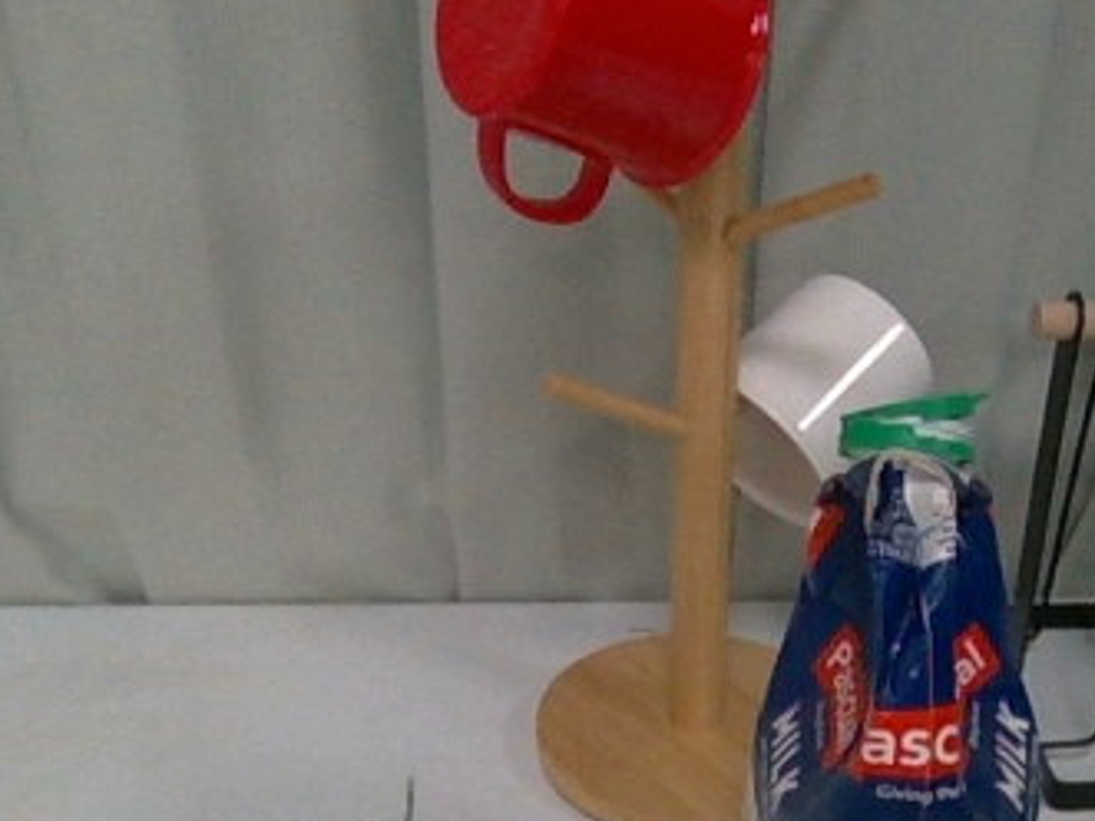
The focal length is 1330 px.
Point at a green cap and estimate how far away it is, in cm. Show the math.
Location: (931, 428)
Edge pixels: (841, 430), (970, 430)
Size in the image = 970 - 841 = 129 px
Physical size ≈ 2.8 cm
Distance = focal length * physical size / size in the image = 1330 * 2.8 / 129 = 28.9 cm
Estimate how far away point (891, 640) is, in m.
0.27
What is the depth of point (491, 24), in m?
0.35
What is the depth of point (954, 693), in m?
0.27
